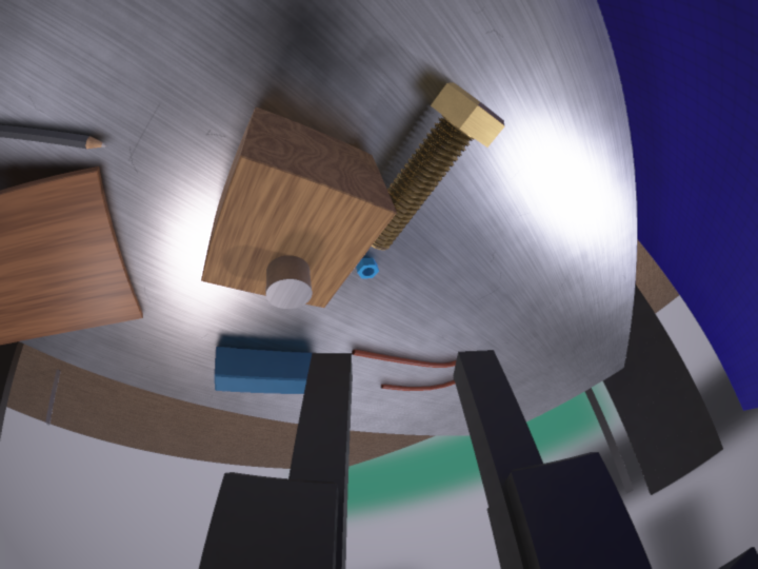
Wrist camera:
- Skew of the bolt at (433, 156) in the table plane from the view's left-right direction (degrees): 58°
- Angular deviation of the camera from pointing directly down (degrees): 52°
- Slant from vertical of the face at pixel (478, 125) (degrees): 90°
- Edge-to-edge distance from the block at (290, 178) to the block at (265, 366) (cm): 12.9 cm
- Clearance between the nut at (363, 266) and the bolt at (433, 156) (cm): 2.8 cm
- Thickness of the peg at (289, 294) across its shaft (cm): 1.9 cm
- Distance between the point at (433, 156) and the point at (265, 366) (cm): 21.5 cm
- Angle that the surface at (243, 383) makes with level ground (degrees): 1°
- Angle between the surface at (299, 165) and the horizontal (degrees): 90°
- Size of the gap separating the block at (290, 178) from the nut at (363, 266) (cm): 3.4 cm
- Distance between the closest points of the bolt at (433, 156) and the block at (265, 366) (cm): 15.1 cm
